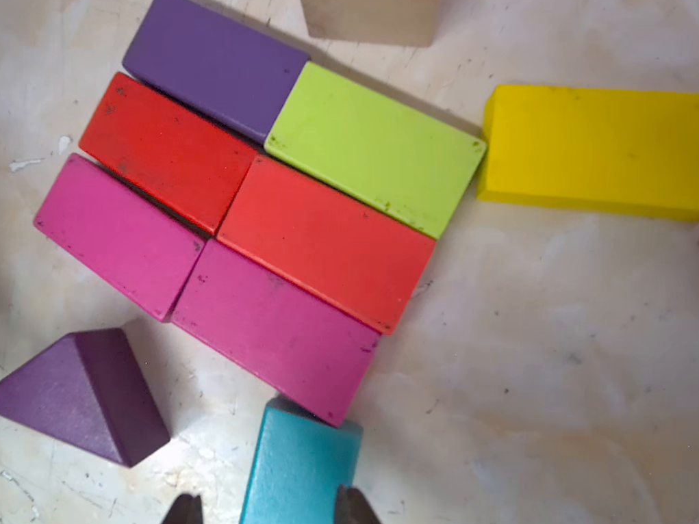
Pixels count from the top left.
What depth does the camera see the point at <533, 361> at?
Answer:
~15.1 centimetres.
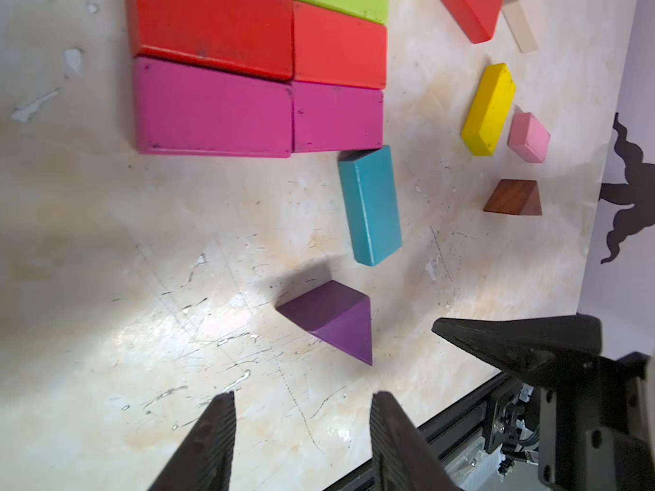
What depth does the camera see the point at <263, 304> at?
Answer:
~16.3 centimetres.
